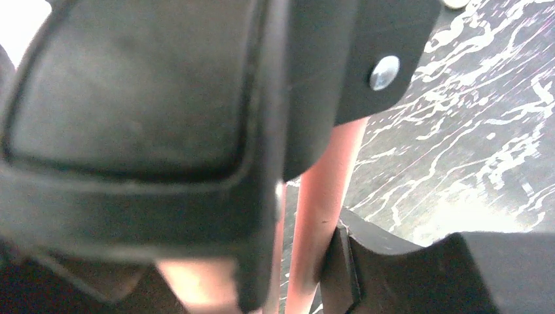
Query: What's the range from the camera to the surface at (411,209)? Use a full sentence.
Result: The z-distance from the camera to the surface at (411,209) is 30.4 cm.
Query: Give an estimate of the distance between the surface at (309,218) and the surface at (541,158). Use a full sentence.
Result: As the crow flies, the surface at (309,218) to the surface at (541,158) is 32.5 cm.
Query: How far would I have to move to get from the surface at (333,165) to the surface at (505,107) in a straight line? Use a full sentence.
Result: The actual distance between the surface at (333,165) and the surface at (505,107) is close to 35.1 cm.
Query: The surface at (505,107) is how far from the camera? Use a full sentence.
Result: The camera's distance to the surface at (505,107) comes out to 32.4 cm.
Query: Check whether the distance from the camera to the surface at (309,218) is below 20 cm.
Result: yes
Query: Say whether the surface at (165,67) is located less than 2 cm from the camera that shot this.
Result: no
